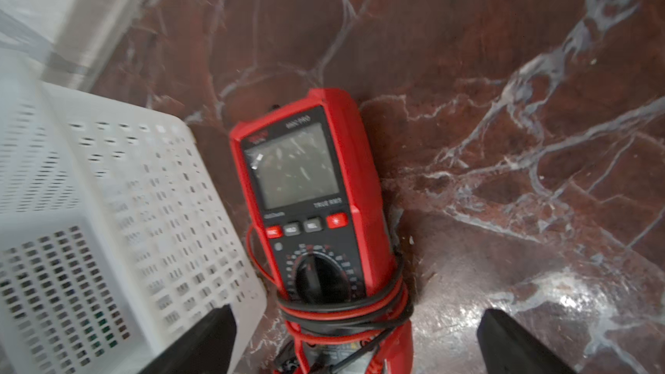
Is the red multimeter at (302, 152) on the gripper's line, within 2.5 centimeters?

No.

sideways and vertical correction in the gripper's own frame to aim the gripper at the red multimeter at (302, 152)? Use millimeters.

Left by 31 millimeters, up by 30 millimeters.

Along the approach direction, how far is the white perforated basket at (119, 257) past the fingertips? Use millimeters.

Around 44 millimeters.

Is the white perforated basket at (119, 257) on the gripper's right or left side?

Left.

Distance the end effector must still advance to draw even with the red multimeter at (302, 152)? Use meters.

Around 0.074 meters.

